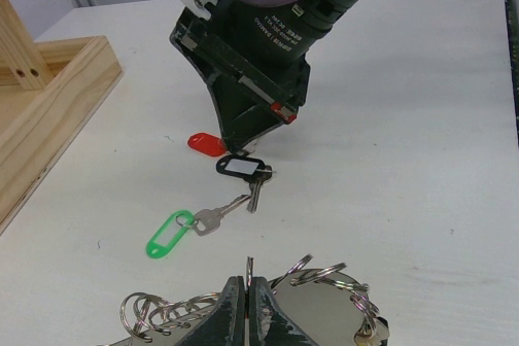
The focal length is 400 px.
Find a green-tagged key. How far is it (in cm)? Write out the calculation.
Position in the image: (178, 223)
Edges: (149, 257), (190, 211)
Size in the image = √((190 − 149)² + (257 − 211)²) = 62 px
Physical size ≈ 4.9 cm
Distance = focal length × physical size ÷ size in the image = 400 × 4.9 ÷ 62 = 31.6 cm
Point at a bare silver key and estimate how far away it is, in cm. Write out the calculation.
Position in the image: (208, 218)
Edges: (192, 229), (249, 195)
Size in the image = √((249 − 192)² + (229 − 195)²) = 66 px
Physical size ≈ 5.3 cm
Distance = focal length × physical size ÷ size in the image = 400 × 5.3 ÷ 66 = 32.1 cm
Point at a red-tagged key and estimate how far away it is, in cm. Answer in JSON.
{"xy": [205, 143], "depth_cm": 38.3}
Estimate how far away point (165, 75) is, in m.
0.493
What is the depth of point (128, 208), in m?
0.348
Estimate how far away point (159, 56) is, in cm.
53.3
